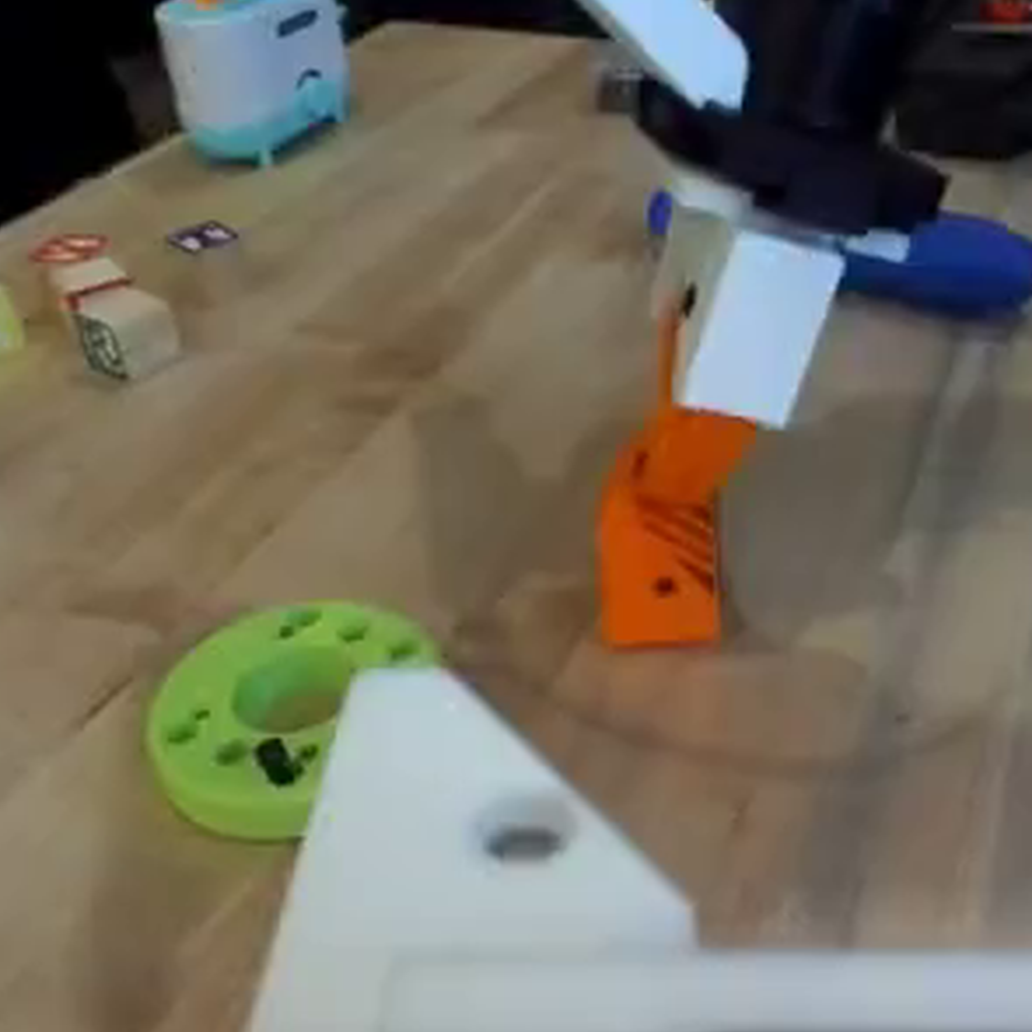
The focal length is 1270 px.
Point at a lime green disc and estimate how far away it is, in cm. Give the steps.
Position in the image: (246, 708)
Endpoints: (185, 815), (355, 601)
Size in the image = √((355 − 185)² + (815 − 601)²) = 273 px
Actual size ≈ 8.7 cm
Depth = focal length × actual size / size in the image = 1270 × 8.7 / 273 = 40.5 cm
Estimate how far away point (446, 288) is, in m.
0.656
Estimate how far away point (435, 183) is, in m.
0.771
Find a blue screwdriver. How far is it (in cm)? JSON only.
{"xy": [974, 271], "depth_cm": 59.9}
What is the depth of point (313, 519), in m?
0.496
